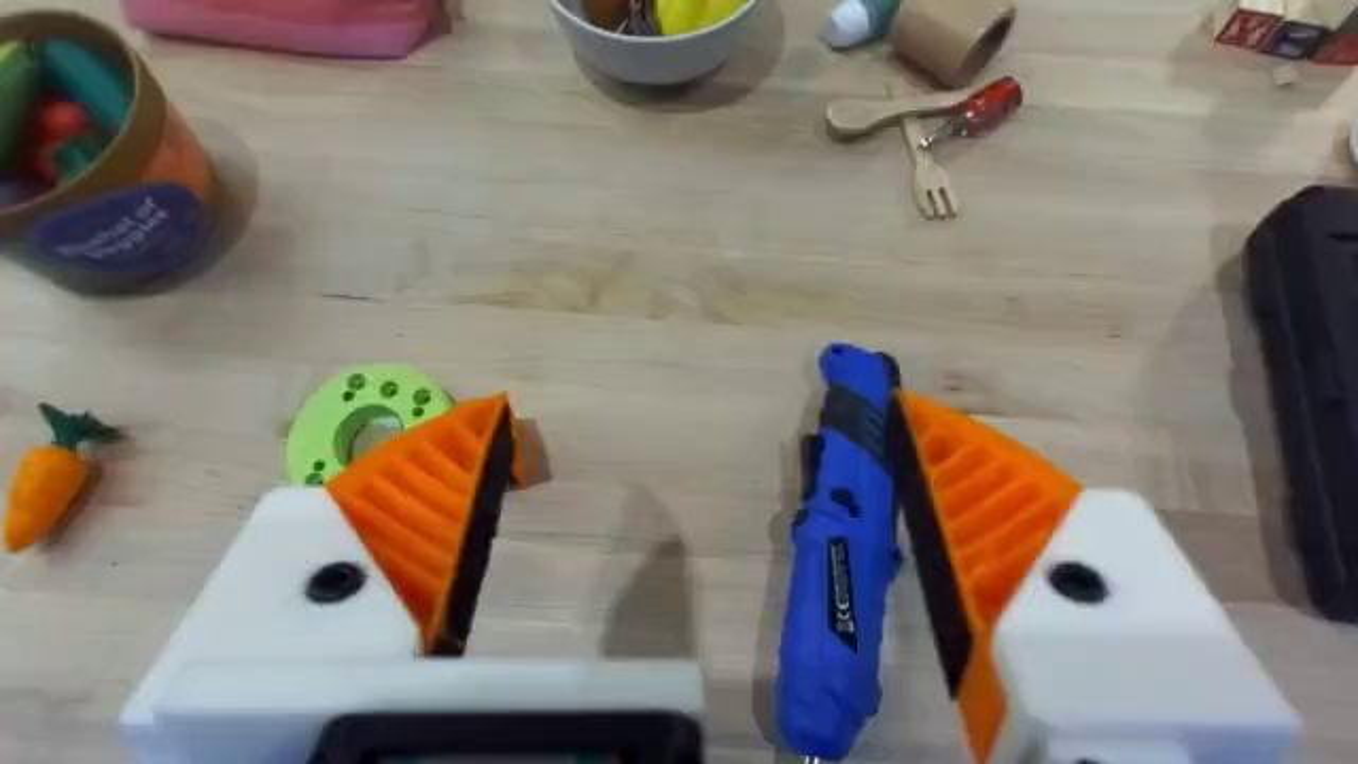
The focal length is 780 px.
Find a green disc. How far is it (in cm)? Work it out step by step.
Location: (378, 391)
Edge pixels: (287, 454), (423, 375)
Size in pixels = √((423 − 287)² + (454 − 375)²) = 157 px
True size ≈ 8.0 cm
Depth = focal length × true size / size in pixels = 780 × 8.0 / 157 = 39.7 cm
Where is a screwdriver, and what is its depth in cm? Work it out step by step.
Location: (845, 552)
Edge pixels: (794, 548), (899, 559)
Size in pixels = √((899 − 794)² + (559 − 548)²) = 106 px
True size ≈ 5.1 cm
Depth = focal length × true size / size in pixels = 780 × 5.1 / 106 = 37.5 cm
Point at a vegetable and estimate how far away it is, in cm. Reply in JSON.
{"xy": [54, 470], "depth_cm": 39.8}
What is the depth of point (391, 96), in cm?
52.6
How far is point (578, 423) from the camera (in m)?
0.43
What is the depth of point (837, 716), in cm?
33.7
